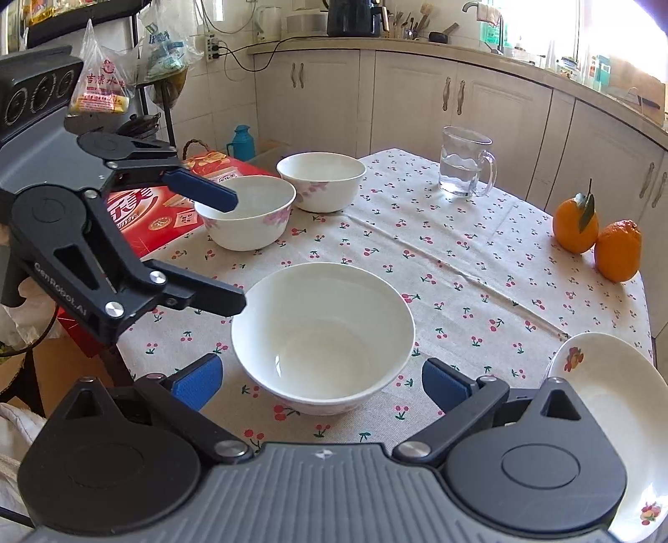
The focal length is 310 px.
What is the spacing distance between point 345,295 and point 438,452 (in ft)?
0.54

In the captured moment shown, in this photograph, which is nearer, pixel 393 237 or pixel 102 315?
pixel 102 315

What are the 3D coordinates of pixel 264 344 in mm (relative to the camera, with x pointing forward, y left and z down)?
(200, 39, 38)

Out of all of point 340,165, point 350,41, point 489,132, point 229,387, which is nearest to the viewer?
point 229,387

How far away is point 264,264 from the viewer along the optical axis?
0.31 metres

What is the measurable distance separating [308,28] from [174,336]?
1708 millimetres

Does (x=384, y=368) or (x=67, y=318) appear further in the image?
(x=67, y=318)

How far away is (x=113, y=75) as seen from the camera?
73.6 centimetres

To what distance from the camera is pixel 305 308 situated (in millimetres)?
218

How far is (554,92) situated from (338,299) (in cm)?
110.0

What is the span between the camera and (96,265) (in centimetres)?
10.2

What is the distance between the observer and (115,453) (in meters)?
0.04

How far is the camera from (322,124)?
4.760ft

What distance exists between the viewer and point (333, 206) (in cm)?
36.3

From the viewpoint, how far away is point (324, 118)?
4.654ft

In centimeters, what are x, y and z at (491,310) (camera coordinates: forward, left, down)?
(26.6, -15.9, 2.2)

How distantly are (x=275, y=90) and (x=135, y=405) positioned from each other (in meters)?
1.86
